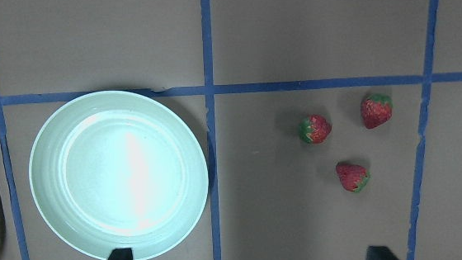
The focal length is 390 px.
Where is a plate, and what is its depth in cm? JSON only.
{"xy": [118, 167], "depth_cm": 44.0}
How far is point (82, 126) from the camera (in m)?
0.422
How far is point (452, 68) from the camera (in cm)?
41.8
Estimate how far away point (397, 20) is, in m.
0.406
